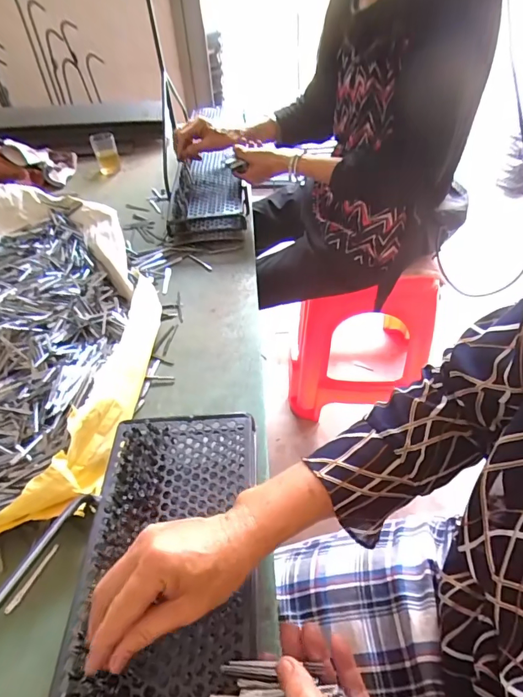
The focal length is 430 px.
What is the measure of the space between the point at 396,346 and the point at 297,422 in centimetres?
50.0

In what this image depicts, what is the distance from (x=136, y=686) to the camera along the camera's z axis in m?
0.308

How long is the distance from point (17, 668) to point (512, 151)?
2333 mm

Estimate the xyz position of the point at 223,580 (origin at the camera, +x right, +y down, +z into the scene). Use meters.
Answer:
(-0.026, 0.158, 0.295)

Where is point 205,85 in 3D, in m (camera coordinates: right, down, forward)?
(-0.300, -1.400, 2.295)

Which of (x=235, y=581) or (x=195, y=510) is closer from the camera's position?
(x=235, y=581)

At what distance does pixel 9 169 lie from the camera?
3.678 feet

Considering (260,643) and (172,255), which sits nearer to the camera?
(260,643)

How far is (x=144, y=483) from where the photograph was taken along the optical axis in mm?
414

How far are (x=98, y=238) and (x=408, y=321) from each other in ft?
2.478

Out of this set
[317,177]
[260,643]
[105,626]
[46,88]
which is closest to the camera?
[105,626]

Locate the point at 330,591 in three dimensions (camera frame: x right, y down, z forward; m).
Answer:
(0.069, 0.245, 0.436)

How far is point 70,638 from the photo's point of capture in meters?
0.330

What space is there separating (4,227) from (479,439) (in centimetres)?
96.6

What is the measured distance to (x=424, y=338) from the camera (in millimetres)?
1171

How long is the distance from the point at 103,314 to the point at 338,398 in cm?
73.7

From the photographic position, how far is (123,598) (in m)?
0.278

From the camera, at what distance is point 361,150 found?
800mm

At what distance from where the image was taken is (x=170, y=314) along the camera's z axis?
2.351 ft

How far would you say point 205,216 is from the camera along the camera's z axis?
838 millimetres

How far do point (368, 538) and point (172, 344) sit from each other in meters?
0.398

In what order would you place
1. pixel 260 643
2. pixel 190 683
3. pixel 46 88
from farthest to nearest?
pixel 46 88
pixel 260 643
pixel 190 683

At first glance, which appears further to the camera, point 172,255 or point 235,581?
point 172,255
